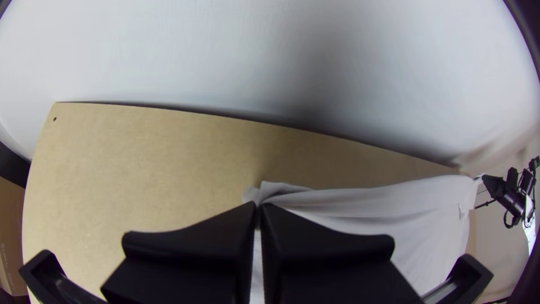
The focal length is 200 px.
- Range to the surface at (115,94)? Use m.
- Its depth is about 0.172 meters.
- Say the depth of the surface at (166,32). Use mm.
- The camera is 116 millimeters from the surface at (166,32).
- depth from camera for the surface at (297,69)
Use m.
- Maybe 0.162 meters.
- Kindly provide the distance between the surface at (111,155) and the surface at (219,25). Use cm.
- Just about 15.8 centimeters.
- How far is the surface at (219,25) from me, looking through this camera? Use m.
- The surface at (219,25) sits about 0.117 meters away.
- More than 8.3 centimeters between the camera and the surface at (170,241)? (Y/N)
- N
